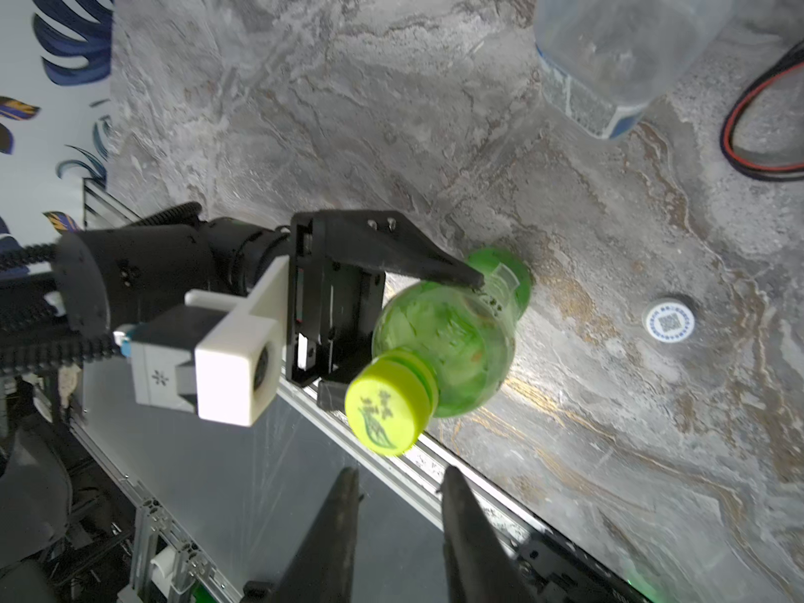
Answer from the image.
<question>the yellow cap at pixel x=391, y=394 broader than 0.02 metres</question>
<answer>Yes.</answer>
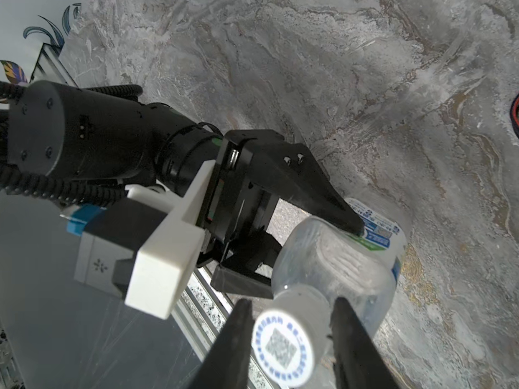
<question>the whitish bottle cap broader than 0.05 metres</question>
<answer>No.</answer>
